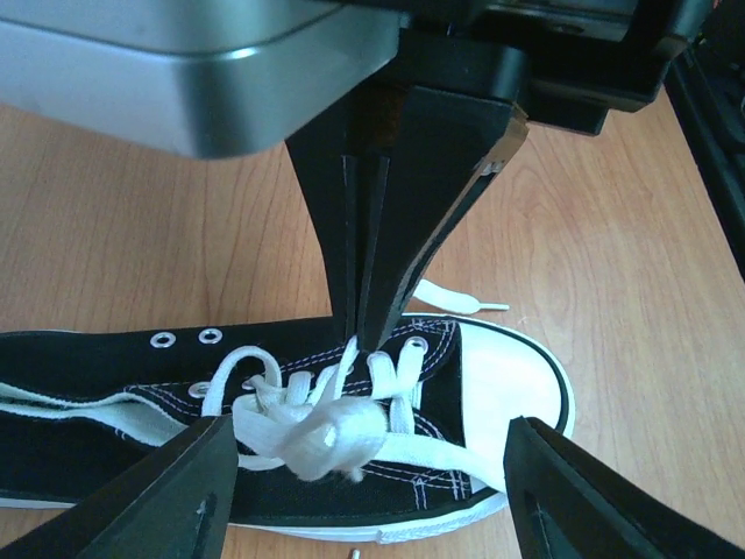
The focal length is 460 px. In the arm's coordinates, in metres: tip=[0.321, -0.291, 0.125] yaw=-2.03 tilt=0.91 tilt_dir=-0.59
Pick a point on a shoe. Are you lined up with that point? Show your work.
Shoe: at (427, 427)
Going straight down, the gripper lands at: (335, 474)
Gap right in the picture ≈ 0.034 m
Gap up in the picture ≈ 0.017 m
Picture right, in the arm's axes = (cos(yaw), sin(yaw)) = (cos(-2.03), sin(-2.03)) = (-0.443, -0.896)
Picture up, in the arm's axes = (-sin(yaw), cos(yaw)) = (0.896, -0.443)
Move = gap right · picture right + gap up · picture up = 0.034 · (-0.443, -0.896) + 0.017 · (0.896, -0.443) = (0.000, -0.038) m
Target = tip + move = (0.321, -0.291) + (0.000, -0.038) = (0.321, -0.329) m
Distance to move = √(0.000² + (-0.038)²) = 0.038 m
Lined up (within 0.02 m)? 0.038 ≥ 0.02, so no
